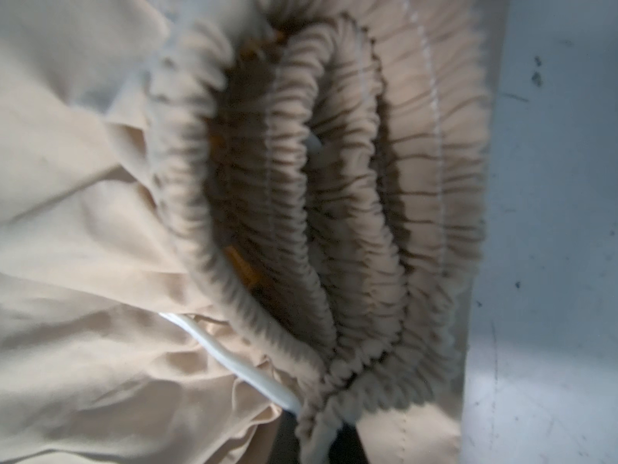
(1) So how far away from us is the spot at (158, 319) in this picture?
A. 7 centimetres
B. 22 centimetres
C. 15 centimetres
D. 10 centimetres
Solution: D. 10 centimetres
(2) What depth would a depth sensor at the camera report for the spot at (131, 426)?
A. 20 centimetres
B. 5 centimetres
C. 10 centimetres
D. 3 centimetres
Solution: C. 10 centimetres
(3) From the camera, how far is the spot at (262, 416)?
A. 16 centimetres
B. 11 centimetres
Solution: B. 11 centimetres
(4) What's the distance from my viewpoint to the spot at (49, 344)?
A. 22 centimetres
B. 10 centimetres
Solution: B. 10 centimetres
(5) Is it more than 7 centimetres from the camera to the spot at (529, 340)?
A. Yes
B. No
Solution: A. Yes
